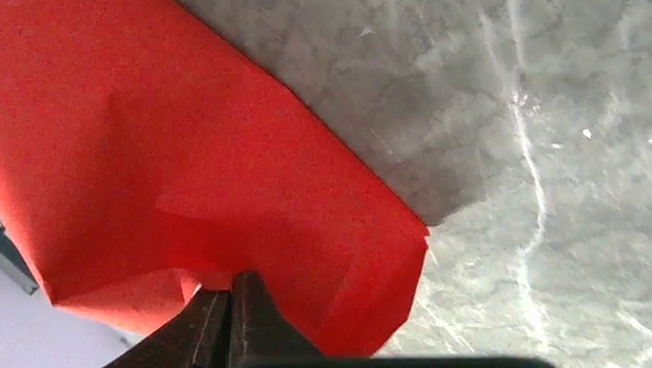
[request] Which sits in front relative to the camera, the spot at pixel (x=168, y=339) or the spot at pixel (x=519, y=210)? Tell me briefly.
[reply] Going with the spot at pixel (x=168, y=339).
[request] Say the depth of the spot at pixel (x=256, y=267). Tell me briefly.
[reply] 14.6 cm.
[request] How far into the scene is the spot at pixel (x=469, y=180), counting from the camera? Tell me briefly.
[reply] The camera is 13.8 cm from the spot at pixel (x=469, y=180).
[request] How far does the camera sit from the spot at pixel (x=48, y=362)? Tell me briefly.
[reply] The camera is 83.1 cm from the spot at pixel (x=48, y=362).
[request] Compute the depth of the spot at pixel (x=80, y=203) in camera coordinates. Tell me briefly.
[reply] 13.8 cm, roughly.
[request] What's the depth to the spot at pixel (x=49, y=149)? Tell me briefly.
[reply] I'd say 13.6 cm.
